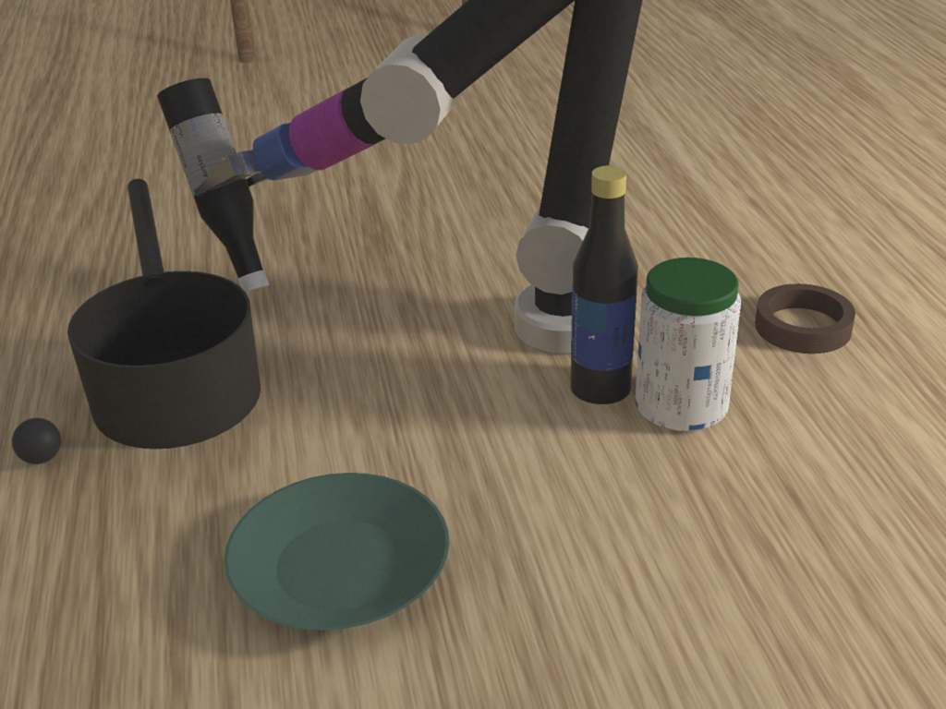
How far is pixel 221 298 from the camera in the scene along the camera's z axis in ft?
3.877

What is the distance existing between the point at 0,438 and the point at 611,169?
2.057 feet

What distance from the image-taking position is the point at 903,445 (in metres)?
1.070

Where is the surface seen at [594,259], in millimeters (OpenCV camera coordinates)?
(109, -85, 1055)

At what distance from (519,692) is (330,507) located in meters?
0.250

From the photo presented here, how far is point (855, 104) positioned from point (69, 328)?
1175 mm

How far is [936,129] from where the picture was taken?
5.371 ft

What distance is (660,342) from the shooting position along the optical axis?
1046 millimetres

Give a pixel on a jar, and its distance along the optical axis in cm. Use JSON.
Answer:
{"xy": [686, 343], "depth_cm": 103.4}

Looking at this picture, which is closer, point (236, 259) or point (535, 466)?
point (535, 466)

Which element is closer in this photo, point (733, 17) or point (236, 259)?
point (236, 259)

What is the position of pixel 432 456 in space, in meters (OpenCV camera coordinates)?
(-0.037, 0.094, 1.076)

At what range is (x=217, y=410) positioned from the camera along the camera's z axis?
3.601 ft

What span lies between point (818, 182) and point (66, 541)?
1.020 m

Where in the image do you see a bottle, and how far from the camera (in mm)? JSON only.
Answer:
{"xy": [200, 160], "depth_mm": 1247}

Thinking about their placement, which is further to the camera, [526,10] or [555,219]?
[555,219]

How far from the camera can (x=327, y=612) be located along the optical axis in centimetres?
91.3

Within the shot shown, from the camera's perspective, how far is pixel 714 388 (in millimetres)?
1067

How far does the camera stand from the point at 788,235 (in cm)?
139.9
